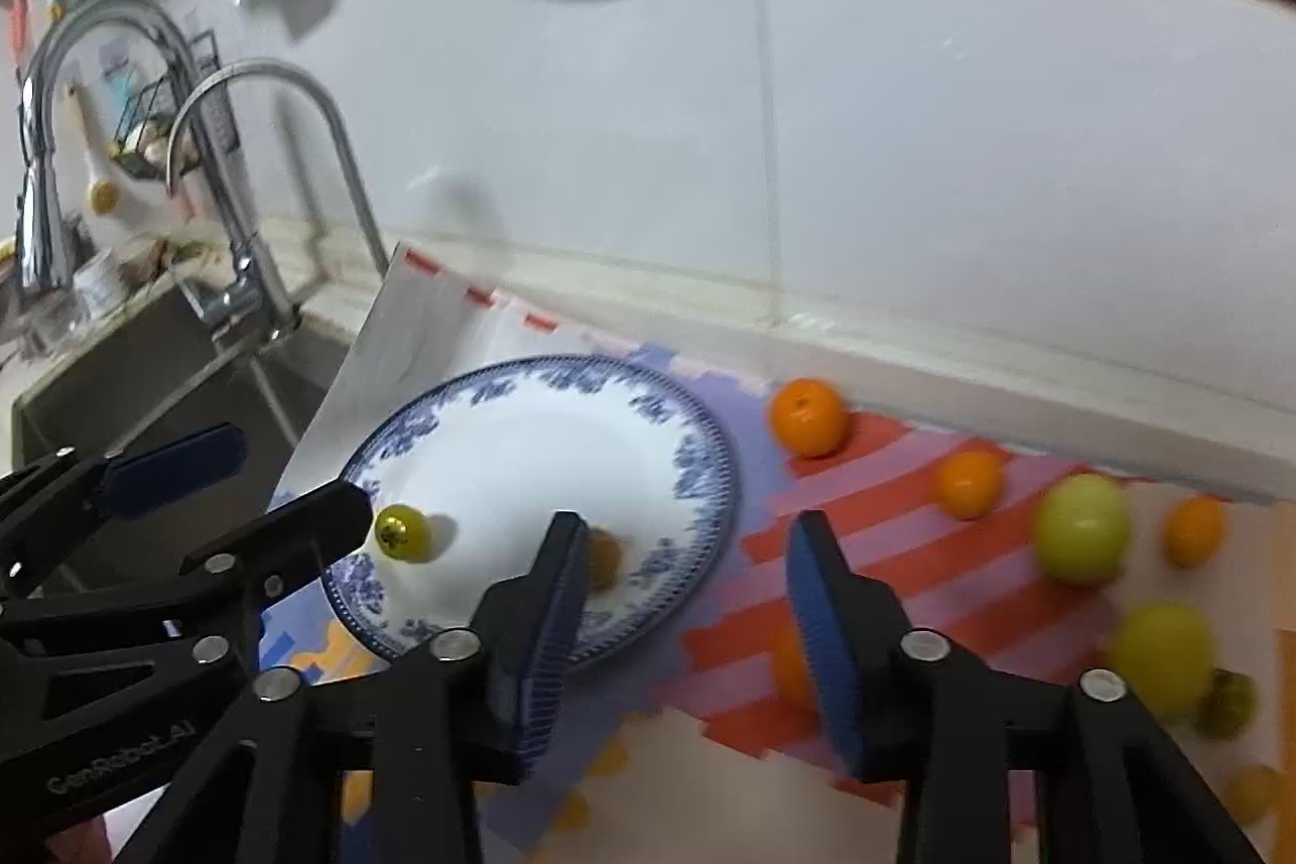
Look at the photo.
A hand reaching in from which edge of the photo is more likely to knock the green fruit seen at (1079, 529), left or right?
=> right
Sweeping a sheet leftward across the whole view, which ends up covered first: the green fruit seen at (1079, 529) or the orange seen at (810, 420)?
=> the green fruit
